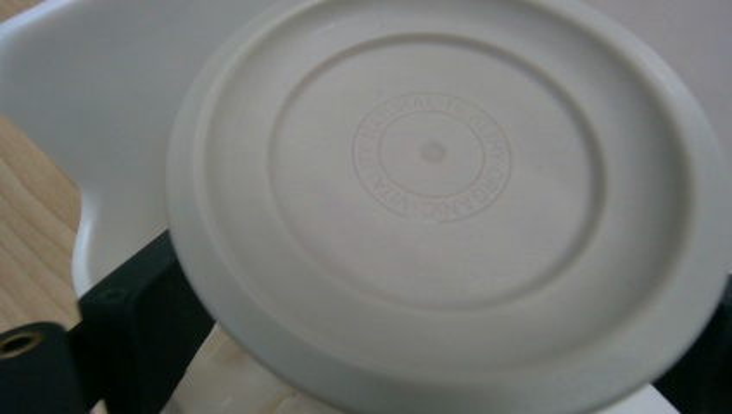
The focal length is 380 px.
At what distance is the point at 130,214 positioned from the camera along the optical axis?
0.101 m

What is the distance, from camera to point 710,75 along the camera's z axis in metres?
0.179

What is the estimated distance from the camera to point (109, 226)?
0.311 ft

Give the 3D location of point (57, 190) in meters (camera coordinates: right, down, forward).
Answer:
(-0.129, -0.007, 0.157)

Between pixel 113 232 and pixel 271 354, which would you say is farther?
pixel 113 232

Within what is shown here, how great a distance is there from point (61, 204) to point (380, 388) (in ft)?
0.539

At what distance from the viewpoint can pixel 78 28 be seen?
0.072m

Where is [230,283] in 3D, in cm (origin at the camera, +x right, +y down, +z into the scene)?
(-2.2, 1.3, 6.1)

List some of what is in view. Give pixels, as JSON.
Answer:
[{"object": "round off-white plastic lid", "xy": [441, 207]}]

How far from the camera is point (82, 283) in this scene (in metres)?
0.077

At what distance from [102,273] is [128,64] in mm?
49

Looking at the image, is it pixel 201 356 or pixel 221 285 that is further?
pixel 201 356

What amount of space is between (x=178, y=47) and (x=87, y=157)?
0.033 metres

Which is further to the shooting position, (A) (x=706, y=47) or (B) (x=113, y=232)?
(A) (x=706, y=47)

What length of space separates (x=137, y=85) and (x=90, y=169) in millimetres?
22

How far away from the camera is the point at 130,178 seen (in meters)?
0.097

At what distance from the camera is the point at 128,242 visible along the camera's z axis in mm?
101

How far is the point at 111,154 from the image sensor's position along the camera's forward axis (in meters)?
0.089
